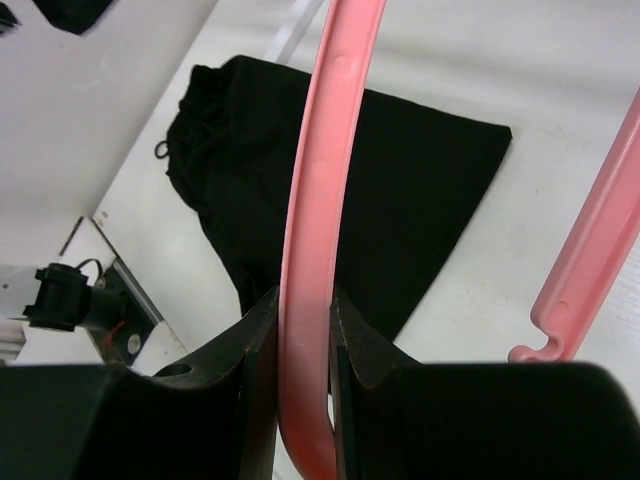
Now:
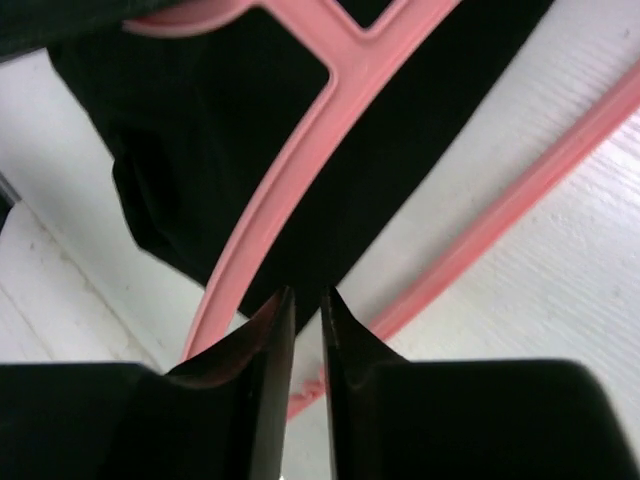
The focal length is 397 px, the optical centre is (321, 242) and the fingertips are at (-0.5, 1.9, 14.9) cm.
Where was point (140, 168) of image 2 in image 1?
[256, 286]
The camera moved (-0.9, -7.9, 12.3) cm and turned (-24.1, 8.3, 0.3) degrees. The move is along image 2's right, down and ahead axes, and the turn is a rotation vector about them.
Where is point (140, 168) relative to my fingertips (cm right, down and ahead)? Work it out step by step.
In image 1: (256, 286)
Lens distortion: small
Without the rotation = (256, 286) rotated by (24.1, -8.3, -0.3) degrees = (190, 113)
Shift in y = 113 − 168 = -55 px
Pixels from centre = 113 − 242 = -129 px
Depth = (focal length × move down − pixels from centre × move ahead) / shift = (397 × (-7.9) − (-129) × 12.3) / (-55) = (-3136.3 − (-1586.7)) / (-55) = -1549.6 / (-55) = 28.2 cm
Right of the camera = (x − centre x) × depth / focal length = (140 − 321) × 28.2 / 397 = -12.9 cm
Down from the camera = (y − centre y) × depth / focal length = (168 − 242) × 28.2 / 397 = -5.3 cm
From the fingertips = (right, down, depth) − fingertips = (-12.9, -5.3, 28.2) − (-0.5, 1.9, 14.9) = (-12.4, -7.2, 13.3) cm
Is that point where the fingertips would close? no
